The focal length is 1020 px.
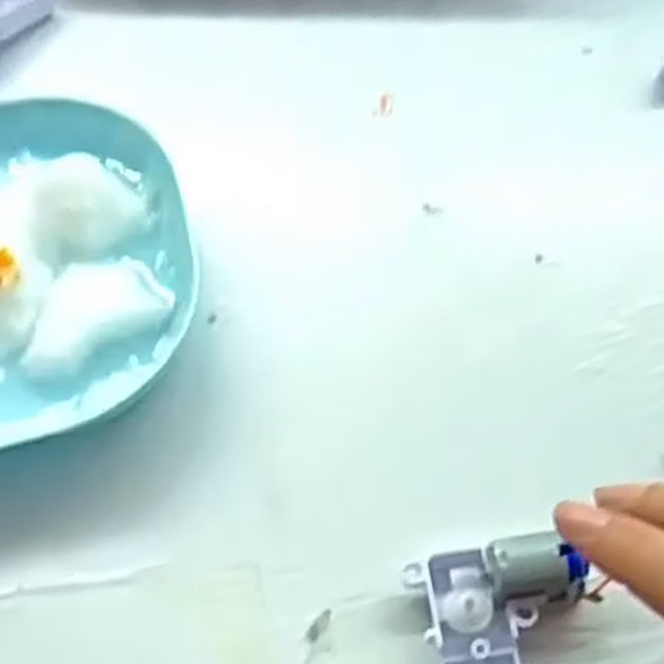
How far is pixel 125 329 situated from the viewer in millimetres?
338

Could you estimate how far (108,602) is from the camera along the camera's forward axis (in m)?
0.298

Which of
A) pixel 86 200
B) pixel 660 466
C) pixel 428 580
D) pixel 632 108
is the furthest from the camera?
pixel 632 108

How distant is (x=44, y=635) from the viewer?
0.293 m

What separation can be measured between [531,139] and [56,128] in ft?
0.566

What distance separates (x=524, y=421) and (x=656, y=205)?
10.3 cm

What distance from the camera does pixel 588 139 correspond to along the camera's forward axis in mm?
386

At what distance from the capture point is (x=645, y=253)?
35.7 cm

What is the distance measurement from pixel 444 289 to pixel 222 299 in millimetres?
75

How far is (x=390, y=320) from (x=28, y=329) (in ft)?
0.386

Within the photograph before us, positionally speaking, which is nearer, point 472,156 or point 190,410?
point 190,410

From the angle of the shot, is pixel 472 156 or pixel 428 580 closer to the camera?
pixel 428 580

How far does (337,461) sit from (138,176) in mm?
128

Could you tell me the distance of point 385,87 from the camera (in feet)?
1.326

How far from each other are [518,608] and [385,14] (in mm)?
254

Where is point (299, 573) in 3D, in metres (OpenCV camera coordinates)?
(-0.009, 0.071, 0.300)

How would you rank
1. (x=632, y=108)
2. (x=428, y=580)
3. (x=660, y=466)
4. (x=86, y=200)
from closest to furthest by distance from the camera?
1. (x=428, y=580)
2. (x=660, y=466)
3. (x=86, y=200)
4. (x=632, y=108)

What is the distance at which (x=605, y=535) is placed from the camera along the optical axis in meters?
0.225

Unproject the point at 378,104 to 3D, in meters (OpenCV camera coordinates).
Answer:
(0.018, -0.087, 0.398)

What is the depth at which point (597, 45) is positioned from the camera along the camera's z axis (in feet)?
1.345

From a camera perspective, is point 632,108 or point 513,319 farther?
point 632,108

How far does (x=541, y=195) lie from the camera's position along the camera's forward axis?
0.372 metres

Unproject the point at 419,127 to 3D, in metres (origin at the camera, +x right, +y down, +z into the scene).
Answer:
(0.033, -0.078, 0.392)
